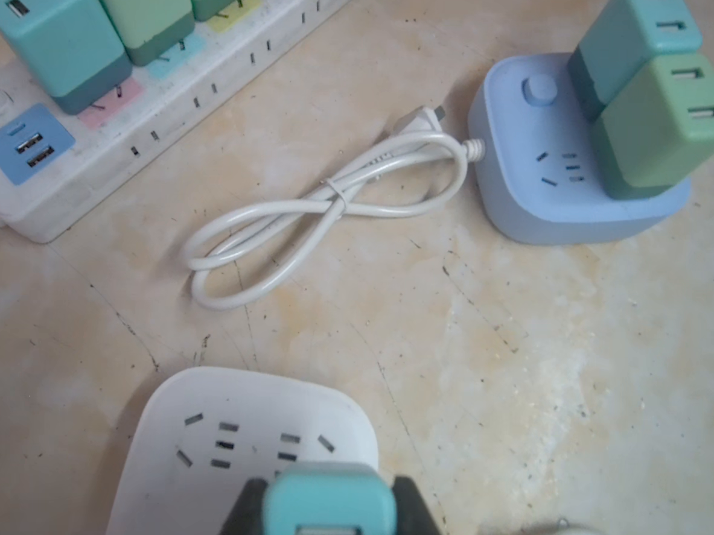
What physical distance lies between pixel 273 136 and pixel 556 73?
6.28 inches

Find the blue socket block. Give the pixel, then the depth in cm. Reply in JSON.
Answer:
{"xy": [555, 214], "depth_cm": 20.3}

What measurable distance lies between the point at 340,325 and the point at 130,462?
0.356 ft

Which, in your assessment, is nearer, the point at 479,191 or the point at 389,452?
the point at 389,452

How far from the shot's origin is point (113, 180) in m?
0.209

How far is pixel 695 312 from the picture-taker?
22.6 cm

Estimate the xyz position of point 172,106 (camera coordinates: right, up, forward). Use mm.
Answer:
(-98, 80, 210)

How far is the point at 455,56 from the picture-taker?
26.9cm

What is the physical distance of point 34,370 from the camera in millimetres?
184

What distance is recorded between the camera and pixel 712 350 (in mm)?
219

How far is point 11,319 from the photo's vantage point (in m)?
0.190

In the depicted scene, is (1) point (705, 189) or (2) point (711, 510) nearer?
(2) point (711, 510)

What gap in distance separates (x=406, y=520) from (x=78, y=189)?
206 mm

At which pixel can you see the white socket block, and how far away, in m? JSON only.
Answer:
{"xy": [241, 427], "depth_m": 0.173}

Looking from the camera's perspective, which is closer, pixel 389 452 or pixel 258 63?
pixel 389 452

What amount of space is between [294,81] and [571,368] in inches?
8.51

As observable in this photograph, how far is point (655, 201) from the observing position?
0.682 feet

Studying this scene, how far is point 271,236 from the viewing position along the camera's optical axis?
0.211 metres

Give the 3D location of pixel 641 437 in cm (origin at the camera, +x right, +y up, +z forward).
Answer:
(13.3, -7.5, 20.2)
